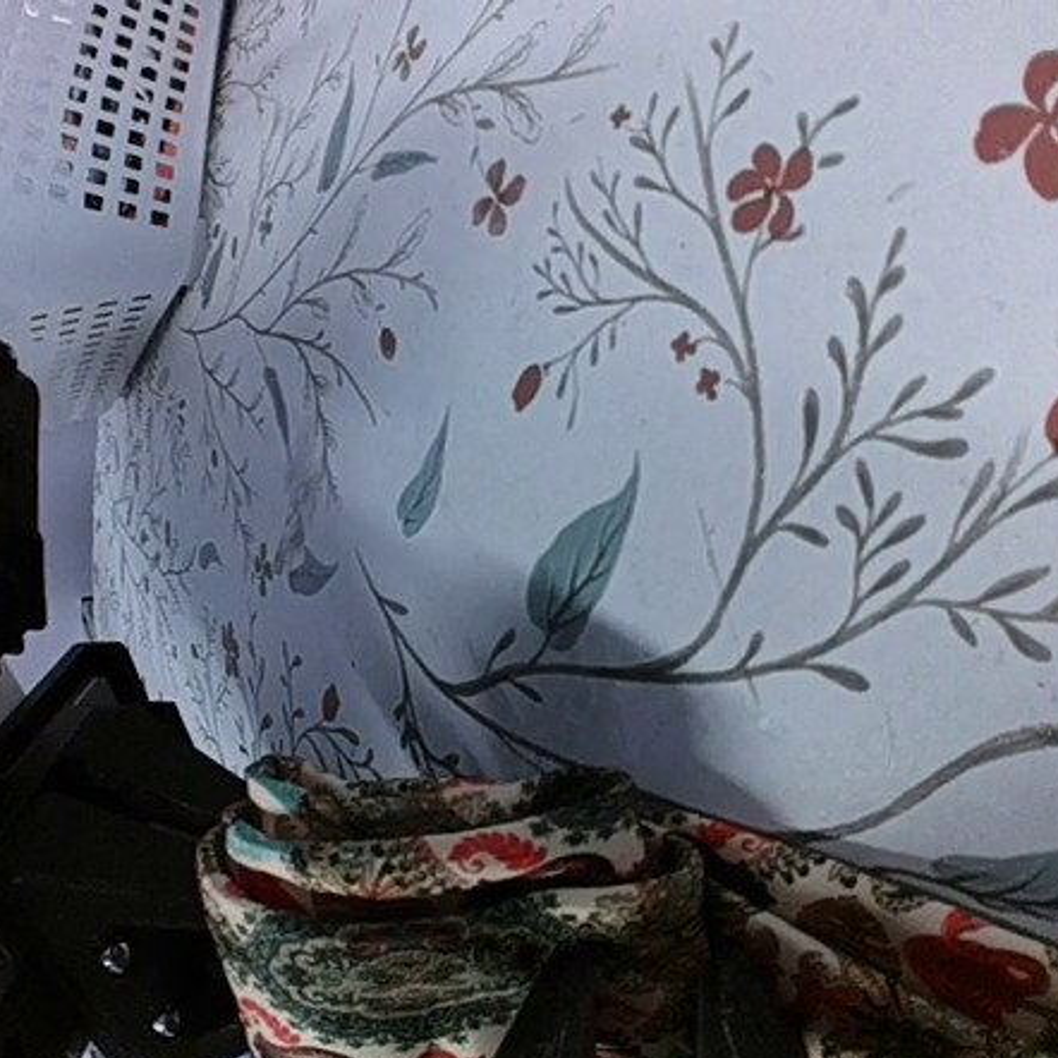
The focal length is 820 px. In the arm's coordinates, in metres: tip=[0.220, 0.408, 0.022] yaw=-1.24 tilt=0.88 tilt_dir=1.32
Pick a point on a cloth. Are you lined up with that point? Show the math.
Cloth: at (388, 915)
Spot straight below the gripper: (647, 986)
Offset right in the picture ≈ -0.013 m
Offset up in the picture ≈ 0.014 m
Picture right, in the arm's axes = (cos(yaw), sin(yaw)) = (cos(-1.24), sin(-1.24)) = (0.325, -0.946)
Picture up, in the arm's axes = (-sin(yaw), cos(yaw)) = (0.946, 0.325)
Move = offset right × picture right + offset up × picture up = -0.013 × (0.325, -0.946) + 0.014 × (0.946, 0.325) = (0.009, 0.017) m
New position = tip + move = (0.220, 0.408) + (0.009, 0.017) = (0.229, 0.425) m
Length of the move = √(0.009² + 0.017²) = 0.019 m
Lined up (within 0.02 m)? 0.019 < 0.02, so yes
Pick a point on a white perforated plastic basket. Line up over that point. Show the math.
White perforated plastic basket: at (61, 250)
Spot straight below the gripper: (647, 986)
Offset right in the picture ≈ -0.221 m
Offset up in the picture ≈ 0.165 m
Picture right, in the arm's axes = (cos(yaw), sin(yaw)) = (cos(-1.24), sin(-1.24)) = (0.325, -0.946)
Picture up, in the arm's axes = (-sin(yaw), cos(yaw)) = (0.946, 0.325)
Move = offset right × picture right + offset up × picture up = -0.221 × (0.325, -0.946) + 0.165 × (0.946, 0.325) = (0.084, 0.263) m
New position = tip + move = (0.220, 0.408) + (0.084, 0.263) = (0.304, 0.671) m
Length of the move = √(0.084² + 0.263²) = 0.276 m
Lined up to begin with (within 0.02 m)? 0.276 ≥ 0.02, so no
